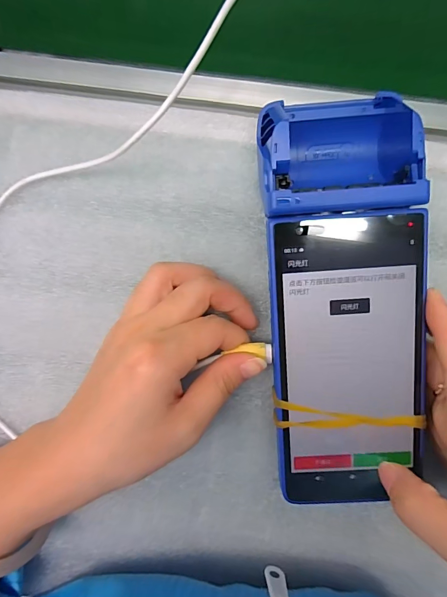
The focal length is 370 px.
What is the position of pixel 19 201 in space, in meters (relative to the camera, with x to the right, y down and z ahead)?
(-0.132, -0.063, 0.241)

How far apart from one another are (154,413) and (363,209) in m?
0.144

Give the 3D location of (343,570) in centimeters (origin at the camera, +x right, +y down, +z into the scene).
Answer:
(7.4, 16.8, 23.1)

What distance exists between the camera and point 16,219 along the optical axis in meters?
0.239

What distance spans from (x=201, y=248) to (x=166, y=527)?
0.176 meters

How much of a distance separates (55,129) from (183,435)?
0.669 ft

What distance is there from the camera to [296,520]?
23.1cm

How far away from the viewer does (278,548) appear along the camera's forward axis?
229mm

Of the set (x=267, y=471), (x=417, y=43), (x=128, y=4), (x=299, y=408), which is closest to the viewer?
(x=299, y=408)

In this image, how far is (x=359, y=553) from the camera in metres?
0.232

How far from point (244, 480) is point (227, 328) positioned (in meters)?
0.102

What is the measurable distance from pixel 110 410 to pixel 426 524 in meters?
0.153

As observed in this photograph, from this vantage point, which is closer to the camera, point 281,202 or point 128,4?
point 281,202

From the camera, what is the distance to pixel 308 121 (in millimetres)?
216

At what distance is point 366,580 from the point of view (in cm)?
23.0

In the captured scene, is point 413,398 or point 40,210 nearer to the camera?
point 413,398

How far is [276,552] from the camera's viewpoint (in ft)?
0.749

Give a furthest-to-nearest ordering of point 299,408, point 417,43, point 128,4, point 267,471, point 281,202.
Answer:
point 417,43
point 128,4
point 267,471
point 299,408
point 281,202

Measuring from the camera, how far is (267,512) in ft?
0.751

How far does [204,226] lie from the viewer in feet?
0.770

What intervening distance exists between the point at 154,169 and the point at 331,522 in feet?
0.803

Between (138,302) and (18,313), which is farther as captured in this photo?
(18,313)

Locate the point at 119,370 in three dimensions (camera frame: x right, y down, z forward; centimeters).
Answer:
(-4.9, 3.4, 17.7)
